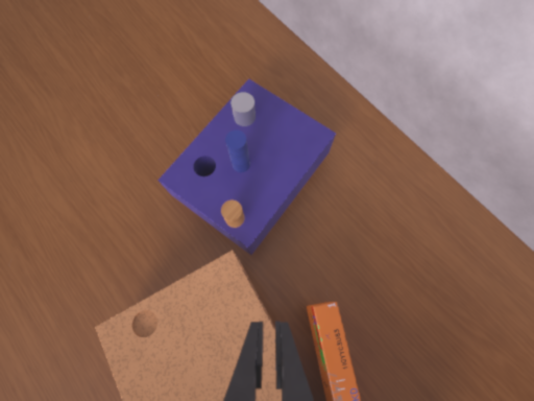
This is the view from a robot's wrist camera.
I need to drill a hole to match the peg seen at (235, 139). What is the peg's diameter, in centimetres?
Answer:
1.7 cm
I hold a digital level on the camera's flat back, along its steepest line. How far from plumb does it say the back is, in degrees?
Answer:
72 deg
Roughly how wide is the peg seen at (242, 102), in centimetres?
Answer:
2.2 cm
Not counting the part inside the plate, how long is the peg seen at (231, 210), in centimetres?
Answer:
2.6 cm
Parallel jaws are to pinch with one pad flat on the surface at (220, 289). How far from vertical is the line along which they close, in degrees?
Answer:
0 deg
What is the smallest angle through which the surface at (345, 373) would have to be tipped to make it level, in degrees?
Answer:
0 deg
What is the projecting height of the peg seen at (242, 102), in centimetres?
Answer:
2.4 cm
